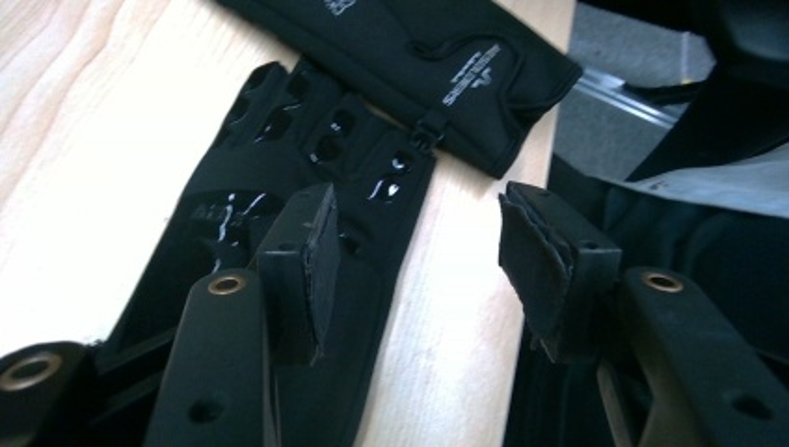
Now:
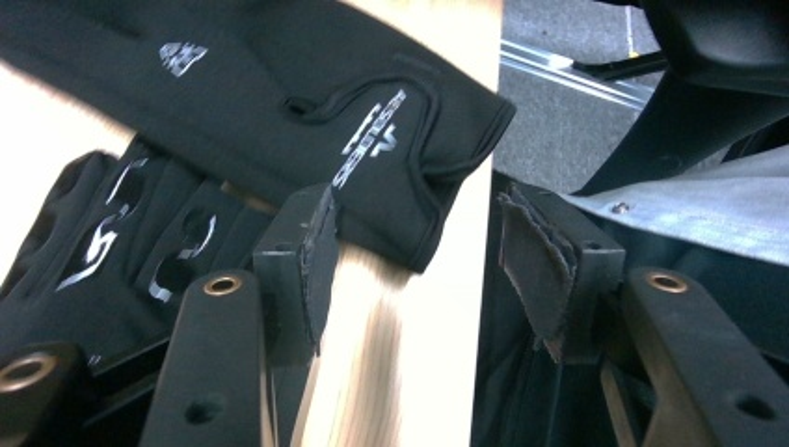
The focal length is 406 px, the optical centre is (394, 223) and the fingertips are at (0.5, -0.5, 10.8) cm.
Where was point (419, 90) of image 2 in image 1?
[510, 46]
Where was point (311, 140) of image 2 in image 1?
[428, 71]
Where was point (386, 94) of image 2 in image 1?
[484, 45]
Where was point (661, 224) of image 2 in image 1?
[695, 196]
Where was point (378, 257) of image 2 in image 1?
[467, 166]
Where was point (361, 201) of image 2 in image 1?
[462, 118]
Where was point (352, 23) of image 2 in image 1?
out of view
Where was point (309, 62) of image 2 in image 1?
[428, 18]
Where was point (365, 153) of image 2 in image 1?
[468, 84]
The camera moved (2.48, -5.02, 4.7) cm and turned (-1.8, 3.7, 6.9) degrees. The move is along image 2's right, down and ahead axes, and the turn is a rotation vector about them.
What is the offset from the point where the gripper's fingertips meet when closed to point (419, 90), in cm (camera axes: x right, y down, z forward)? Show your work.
In image 1: (510, 46)
Lens distortion: small
Without the rotation = (510, 46) rotated by (1.8, -3.7, -6.9) degrees = (461, 22)
Disparity in y = 22 − 90 = -68 px
Pixels from centre = 22 − 223 = -201 px
Depth = (focal length × move down − pixels from centre × move ahead) ÷ disparity = (406 × (-5.02) − (-201) × 4.7) ÷ (-68) = (-2038.12 − (-944.7)) ÷ (-68) = -1093.42 ÷ (-68) = 16.1 cm
Right of the camera = (x − centre x) × depth ÷ focal length = (419 − 394) × 16.1 ÷ 406 = 1.0 cm
Down from the camera = (y − centre y) × depth ÷ focal length = (90 − 223) × 16.1 ÷ 406 = -5.3 cm
Offset = (right, down, depth) − fingertips = (1.0, -5.3, 16.1) − (0.5, -0.5, 10.8) = (0.5, -4.8, 5.3) cm
Is that point where the fingertips would close? no
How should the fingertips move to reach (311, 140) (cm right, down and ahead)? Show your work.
In image 1: (428, 71)
Lens distortion: small
Without the rotation = (428, 71) rotated by (1.8, -3.7, -6.9) degrees = (383, 55)
Disparity in y = 55 − 140 = -85 px
Pixels from centre = 55 − 223 = -168 px
Depth = (focal length × move down − pixels from centre × move ahead) ÷ disparity = (406 × (-5.02) − (-168) × 4.7) ÷ (-85) = (-2038.12 − (-789.6)) ÷ (-85) = -1248.52 ÷ (-85) = 14.7 cm
Right of the camera = (x − centre x) × depth ÷ focal length = (311 − 394) × 14.7 ÷ 406 = -3.0 cm
Down from the camera = (y − centre y) × depth ÷ focal length = (140 − 223) × 14.7 ÷ 406 = -3.0 cm
Offset = (right, down, depth) − fingertips = (-3.0, -3.0, 14.7) − (0.5, -0.5, 10.8) = (-3.5, -2.5, 3.9) cm
Is that point where the fingertips would close? no
